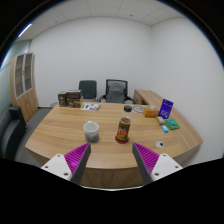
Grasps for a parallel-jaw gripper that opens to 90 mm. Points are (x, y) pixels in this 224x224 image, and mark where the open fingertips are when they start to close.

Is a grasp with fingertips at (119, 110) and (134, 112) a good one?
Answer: Yes

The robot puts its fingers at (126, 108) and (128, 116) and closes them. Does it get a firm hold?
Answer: Yes

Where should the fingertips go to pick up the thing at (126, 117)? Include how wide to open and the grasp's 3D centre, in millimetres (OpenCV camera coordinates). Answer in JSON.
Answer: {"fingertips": [[119, 109], [135, 115]], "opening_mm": 88, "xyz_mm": [75, 4, 441]}

